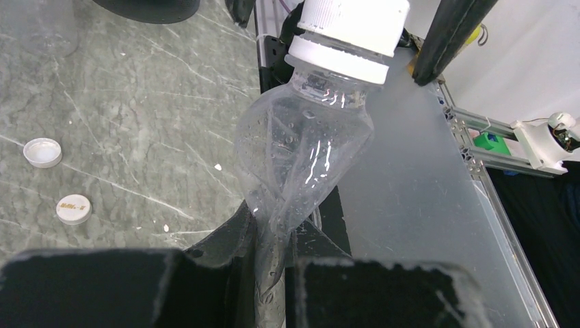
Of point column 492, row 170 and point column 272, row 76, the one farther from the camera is point column 492, row 170.
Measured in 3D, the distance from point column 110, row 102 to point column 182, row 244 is 21.1 centimeters.
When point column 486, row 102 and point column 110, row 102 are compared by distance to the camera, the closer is point column 110, row 102.
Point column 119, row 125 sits 37.4 centimeters from the camera.
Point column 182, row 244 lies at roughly 34.3 centimeters from the camera.
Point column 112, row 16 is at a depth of 44.7 centimeters.
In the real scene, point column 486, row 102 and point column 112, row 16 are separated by 184.8 centimeters, point to point.
